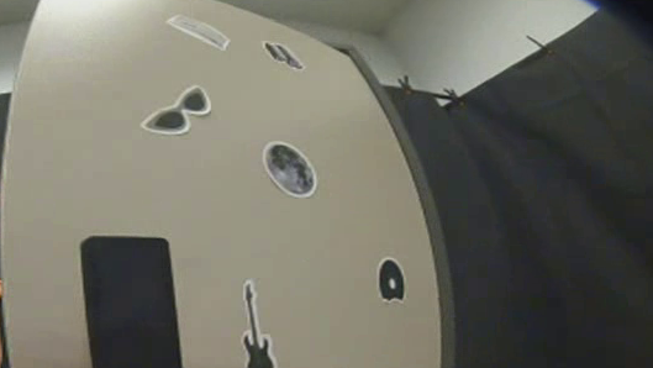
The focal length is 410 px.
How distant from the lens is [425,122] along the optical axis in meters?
1.291

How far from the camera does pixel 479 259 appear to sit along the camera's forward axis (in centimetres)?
112.7

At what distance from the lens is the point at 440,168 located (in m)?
1.215

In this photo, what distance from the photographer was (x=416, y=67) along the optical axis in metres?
2.138

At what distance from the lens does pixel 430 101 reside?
4.460ft

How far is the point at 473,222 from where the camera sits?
117.2cm

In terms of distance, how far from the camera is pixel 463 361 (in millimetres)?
988

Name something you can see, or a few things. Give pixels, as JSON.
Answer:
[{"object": "stickered door", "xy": [226, 231]}]

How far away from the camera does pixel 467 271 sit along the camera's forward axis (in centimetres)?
109.6
